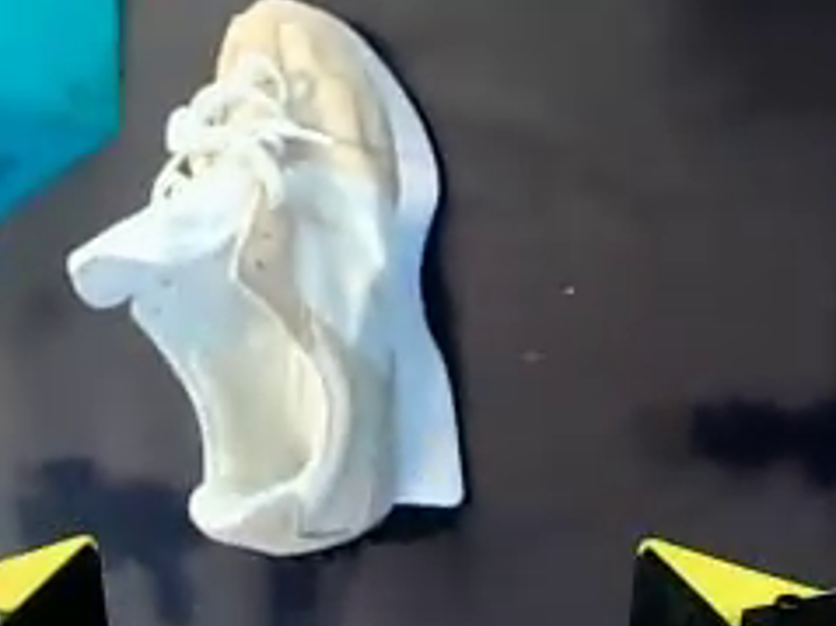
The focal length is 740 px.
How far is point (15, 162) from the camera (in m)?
0.569
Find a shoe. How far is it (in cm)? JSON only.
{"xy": [271, 264], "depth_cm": 29.1}
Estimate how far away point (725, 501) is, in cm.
26.7
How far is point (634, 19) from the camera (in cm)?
30.0
